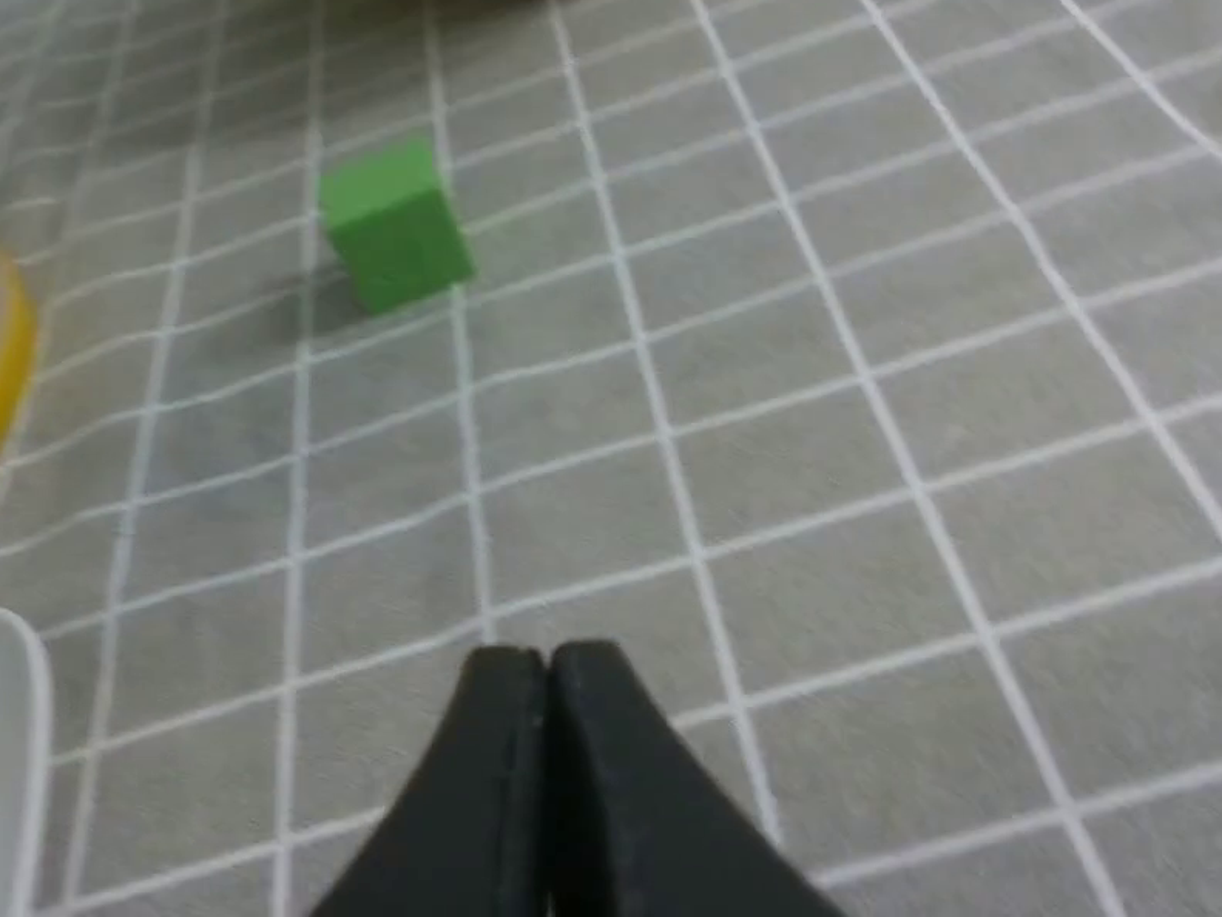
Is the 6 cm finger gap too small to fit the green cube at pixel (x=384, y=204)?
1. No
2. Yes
1. No
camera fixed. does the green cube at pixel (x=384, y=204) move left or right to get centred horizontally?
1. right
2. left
1. right
